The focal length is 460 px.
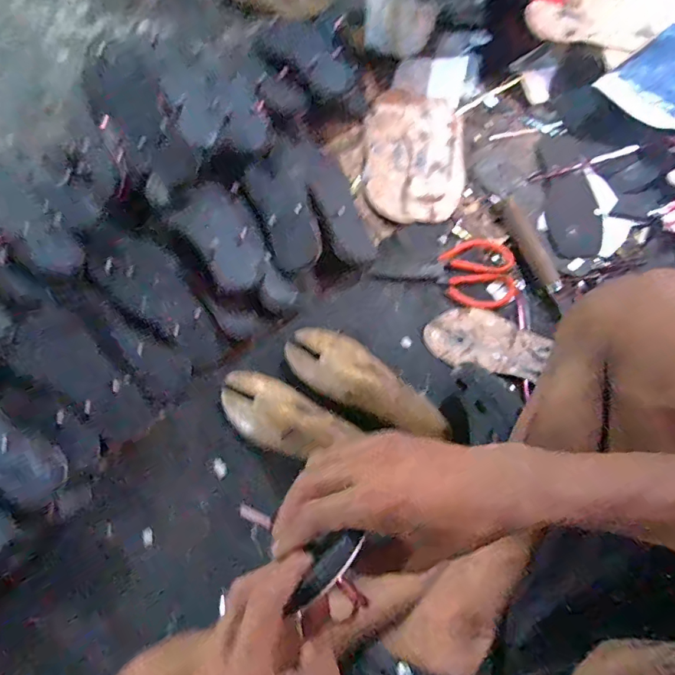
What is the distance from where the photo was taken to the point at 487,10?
805mm

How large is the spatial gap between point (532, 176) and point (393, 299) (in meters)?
0.319

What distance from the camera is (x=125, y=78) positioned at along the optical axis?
0.638 metres

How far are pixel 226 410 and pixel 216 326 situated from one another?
12.1cm

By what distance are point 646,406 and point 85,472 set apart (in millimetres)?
631

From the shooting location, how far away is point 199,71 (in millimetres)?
704

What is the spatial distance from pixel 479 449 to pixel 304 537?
0.423 feet

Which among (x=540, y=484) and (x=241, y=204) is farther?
(x=241, y=204)

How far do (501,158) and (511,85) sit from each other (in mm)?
156

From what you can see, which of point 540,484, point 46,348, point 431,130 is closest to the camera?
point 540,484

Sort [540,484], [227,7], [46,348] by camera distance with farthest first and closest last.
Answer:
[227,7] > [46,348] > [540,484]

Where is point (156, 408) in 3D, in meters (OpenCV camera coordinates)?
(-0.252, 0.099, 0.636)

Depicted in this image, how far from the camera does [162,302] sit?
645mm

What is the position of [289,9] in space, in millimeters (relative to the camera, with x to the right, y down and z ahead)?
(-100, -685, 958)

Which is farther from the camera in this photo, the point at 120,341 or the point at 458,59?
the point at 458,59

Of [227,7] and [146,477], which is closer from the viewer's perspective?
[146,477]

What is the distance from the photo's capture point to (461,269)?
67.2 cm

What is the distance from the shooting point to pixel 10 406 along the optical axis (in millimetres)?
568

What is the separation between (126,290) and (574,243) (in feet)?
2.159

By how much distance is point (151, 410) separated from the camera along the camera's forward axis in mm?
635

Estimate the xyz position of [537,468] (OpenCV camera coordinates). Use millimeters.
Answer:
(136, 89, 313)

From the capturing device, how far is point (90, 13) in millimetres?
997

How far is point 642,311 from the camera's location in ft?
1.345
